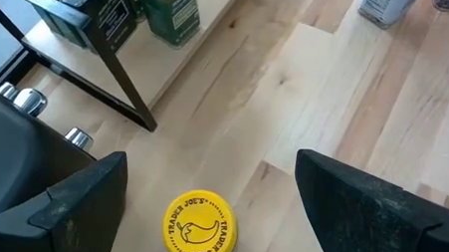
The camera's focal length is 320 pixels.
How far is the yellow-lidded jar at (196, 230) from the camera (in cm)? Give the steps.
True size ≈ 4.9 cm
Edge pixels: (162, 230), (237, 230)
Size in pixels = 237 − 162 = 75 px
Depth = focal length × true size / size in pixels = 320 × 4.9 / 75 = 20.9 cm
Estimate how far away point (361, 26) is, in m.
0.384
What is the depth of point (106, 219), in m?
0.086
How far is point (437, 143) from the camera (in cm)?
31.1
